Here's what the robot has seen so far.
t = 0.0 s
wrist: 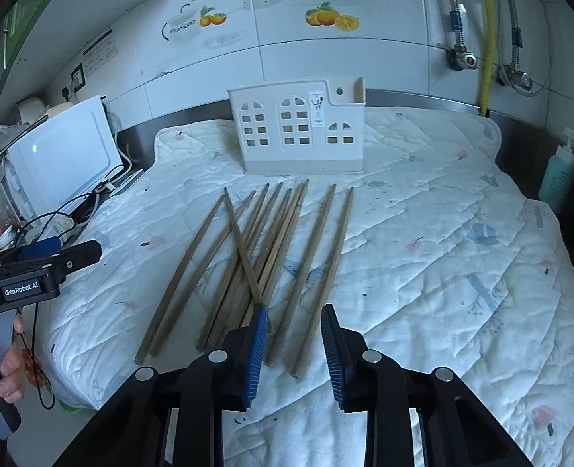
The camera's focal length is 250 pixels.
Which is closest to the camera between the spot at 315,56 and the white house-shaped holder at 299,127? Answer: the white house-shaped holder at 299,127
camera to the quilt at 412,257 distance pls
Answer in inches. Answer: 8.0 in
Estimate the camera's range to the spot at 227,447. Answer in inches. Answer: 4.0 in
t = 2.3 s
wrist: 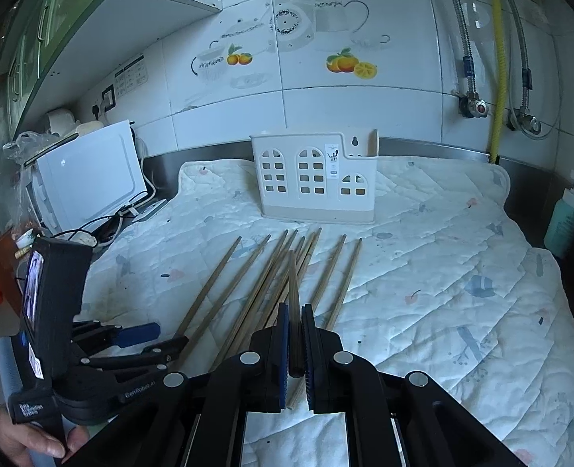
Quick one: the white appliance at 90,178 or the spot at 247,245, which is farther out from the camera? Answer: the white appliance at 90,178
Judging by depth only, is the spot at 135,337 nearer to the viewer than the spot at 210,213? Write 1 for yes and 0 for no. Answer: 1
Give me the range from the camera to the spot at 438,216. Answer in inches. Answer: 14.6 in
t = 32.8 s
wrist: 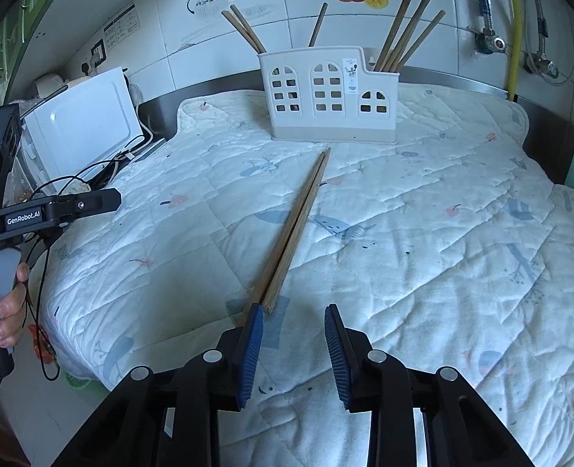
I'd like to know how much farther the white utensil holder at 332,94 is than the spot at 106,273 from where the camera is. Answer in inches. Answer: 3.8 in
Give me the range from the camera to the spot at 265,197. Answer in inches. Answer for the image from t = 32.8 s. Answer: 9.5 in
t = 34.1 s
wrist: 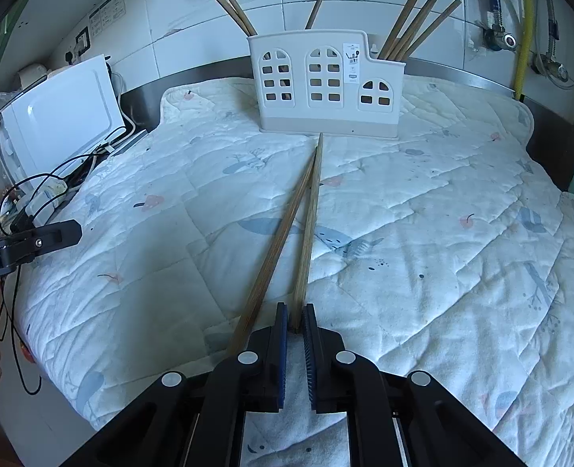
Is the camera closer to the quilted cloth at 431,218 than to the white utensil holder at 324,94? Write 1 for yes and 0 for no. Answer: 1
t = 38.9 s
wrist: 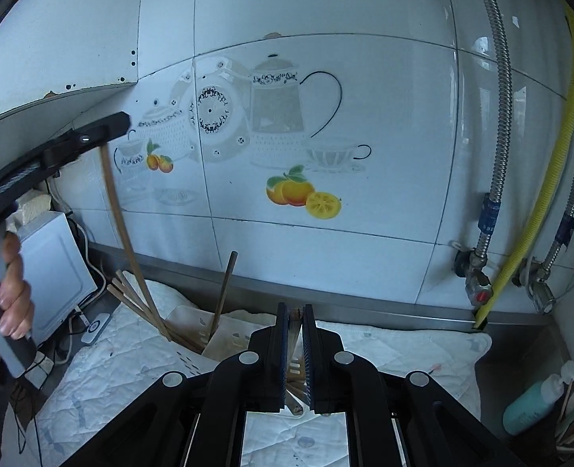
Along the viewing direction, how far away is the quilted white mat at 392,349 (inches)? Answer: 13.3 in
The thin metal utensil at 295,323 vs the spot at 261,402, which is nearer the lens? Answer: the spot at 261,402
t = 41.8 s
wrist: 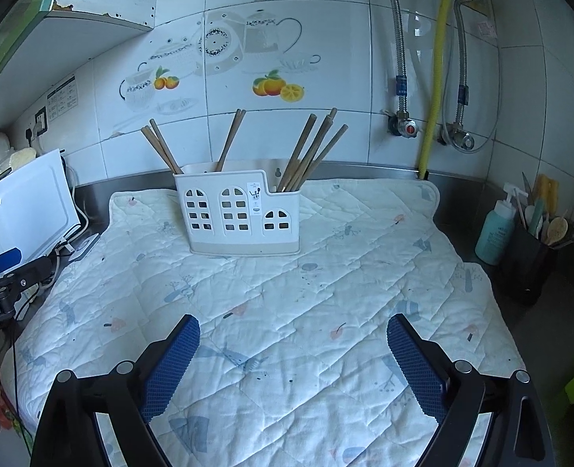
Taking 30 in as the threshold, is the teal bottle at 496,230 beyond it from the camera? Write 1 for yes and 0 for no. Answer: 0
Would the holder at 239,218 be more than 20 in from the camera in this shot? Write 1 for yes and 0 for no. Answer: 0
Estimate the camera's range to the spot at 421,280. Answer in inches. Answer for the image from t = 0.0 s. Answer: 7.1 in
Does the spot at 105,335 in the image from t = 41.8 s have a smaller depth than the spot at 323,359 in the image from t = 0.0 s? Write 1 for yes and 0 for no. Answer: 0
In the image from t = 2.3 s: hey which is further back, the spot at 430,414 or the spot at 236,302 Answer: the spot at 236,302
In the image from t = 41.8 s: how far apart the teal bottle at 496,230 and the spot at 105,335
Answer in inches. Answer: 25.8 in
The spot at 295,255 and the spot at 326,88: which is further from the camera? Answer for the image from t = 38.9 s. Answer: the spot at 295,255
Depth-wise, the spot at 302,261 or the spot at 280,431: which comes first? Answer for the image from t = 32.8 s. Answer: the spot at 280,431
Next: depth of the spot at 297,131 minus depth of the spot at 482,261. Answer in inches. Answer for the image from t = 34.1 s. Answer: 7.0 in
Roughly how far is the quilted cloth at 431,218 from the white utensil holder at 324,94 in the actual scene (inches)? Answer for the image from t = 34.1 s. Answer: 7.7 in
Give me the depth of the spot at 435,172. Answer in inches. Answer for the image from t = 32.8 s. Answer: 9.5 in
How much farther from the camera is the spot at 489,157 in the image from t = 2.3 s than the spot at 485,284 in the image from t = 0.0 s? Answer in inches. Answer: 7.5 in
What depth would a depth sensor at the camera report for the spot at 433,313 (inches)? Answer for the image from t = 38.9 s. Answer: 12.2 in
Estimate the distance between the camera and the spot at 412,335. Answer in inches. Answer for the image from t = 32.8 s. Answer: 4.6 in
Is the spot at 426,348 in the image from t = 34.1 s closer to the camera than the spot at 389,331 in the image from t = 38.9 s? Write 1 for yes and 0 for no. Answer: 1
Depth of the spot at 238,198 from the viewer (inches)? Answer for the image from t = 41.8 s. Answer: 13.7 in
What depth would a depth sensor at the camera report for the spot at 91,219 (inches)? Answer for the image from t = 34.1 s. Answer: 8.7 in
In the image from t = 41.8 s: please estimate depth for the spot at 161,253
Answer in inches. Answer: 16.0 in
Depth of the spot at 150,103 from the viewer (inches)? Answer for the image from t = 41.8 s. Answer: 17.1 in
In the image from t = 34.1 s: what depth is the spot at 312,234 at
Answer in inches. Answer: 6.5 in
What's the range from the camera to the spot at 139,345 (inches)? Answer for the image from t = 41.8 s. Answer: 9.3 in
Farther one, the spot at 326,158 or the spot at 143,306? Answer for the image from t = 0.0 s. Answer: the spot at 326,158
